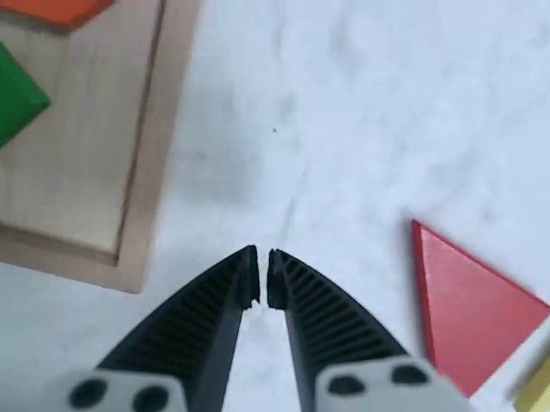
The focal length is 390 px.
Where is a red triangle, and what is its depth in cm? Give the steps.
Location: (468, 313)
Opposite edges: (413, 262), (511, 354)
Apparent span = √((511 - 413)² + (354 - 262)²) = 134 px
Physical span ≈ 5.5 cm
Distance = focal length · physical span / apparent span = 390 · 5.5 / 134 = 16.0 cm
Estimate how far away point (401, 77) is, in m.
0.13
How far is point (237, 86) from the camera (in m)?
0.13
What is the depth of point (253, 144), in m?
0.14
